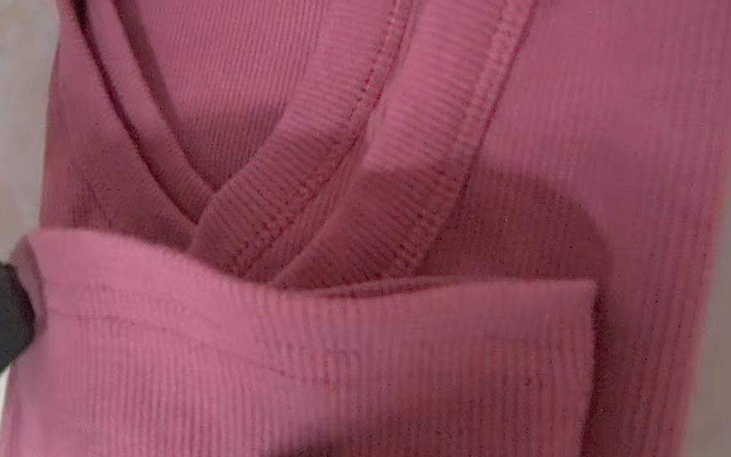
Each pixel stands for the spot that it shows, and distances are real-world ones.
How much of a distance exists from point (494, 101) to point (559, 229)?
0.082 feet

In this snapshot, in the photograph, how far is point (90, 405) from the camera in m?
0.101

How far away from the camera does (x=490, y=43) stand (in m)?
0.108

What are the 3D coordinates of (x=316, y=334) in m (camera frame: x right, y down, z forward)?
(-0.008, 0.016, 0.089)

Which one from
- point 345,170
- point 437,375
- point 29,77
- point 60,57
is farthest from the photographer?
point 29,77

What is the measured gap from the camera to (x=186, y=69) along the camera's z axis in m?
0.140

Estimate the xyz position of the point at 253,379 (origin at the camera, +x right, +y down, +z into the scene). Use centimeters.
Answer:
(-1.9, 2.4, 9.3)

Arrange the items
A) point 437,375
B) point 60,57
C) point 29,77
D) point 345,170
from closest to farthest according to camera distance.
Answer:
point 437,375
point 345,170
point 60,57
point 29,77

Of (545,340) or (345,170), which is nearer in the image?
(545,340)

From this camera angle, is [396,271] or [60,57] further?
[60,57]

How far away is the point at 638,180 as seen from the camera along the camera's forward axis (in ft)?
0.330

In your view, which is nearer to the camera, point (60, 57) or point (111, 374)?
point (111, 374)

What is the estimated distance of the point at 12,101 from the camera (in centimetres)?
17.3

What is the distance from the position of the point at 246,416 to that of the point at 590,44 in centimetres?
8.6

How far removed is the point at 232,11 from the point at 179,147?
0.036m

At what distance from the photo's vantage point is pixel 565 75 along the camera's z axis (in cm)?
10.6

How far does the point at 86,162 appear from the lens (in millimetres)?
144

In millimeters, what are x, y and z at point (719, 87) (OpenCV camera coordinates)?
(57, -22, 101)

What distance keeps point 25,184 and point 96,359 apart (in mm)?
95

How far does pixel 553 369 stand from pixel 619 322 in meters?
0.016

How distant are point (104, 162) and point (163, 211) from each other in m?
0.026

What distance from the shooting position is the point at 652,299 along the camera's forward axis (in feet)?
0.322

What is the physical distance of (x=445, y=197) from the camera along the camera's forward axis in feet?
0.356
